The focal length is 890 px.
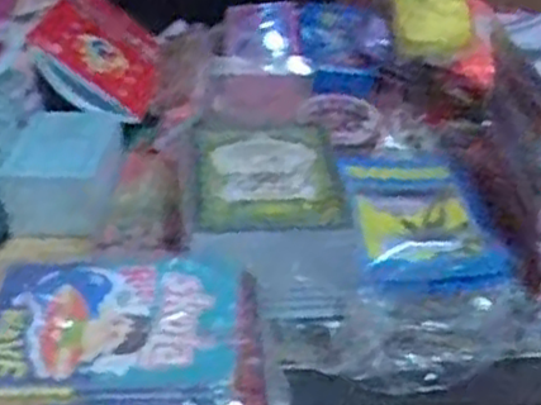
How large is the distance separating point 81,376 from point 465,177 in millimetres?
496

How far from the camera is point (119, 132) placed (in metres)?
1.103

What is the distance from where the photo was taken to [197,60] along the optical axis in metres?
1.326

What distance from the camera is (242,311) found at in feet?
2.492

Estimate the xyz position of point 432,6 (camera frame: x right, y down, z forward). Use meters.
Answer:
(0.184, -0.223, 1.008)

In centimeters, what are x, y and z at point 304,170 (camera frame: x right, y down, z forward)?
(3.4, -3.3, 89.3)

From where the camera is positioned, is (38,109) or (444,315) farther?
(38,109)

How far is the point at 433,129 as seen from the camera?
3.464ft

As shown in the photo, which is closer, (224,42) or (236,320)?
(236,320)

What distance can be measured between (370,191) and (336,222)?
15.5cm

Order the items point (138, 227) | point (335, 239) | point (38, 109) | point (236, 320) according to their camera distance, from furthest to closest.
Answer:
1. point (38, 109)
2. point (138, 227)
3. point (335, 239)
4. point (236, 320)

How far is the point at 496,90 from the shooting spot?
1027 mm

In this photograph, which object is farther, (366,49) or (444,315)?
(366,49)

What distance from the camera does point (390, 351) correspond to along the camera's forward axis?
2.798ft

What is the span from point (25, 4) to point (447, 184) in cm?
55.6

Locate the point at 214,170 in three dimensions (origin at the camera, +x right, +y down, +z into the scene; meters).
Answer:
(-0.056, -0.032, 0.889)

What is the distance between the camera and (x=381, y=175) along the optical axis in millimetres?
1000

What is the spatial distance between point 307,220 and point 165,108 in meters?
0.431

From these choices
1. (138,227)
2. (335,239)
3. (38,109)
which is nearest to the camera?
(335,239)

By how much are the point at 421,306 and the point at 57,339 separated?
0.341 metres

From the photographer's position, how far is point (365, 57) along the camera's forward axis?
1.089 meters

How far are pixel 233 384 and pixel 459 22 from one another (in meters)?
0.509

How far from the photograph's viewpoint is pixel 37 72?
3.600 feet
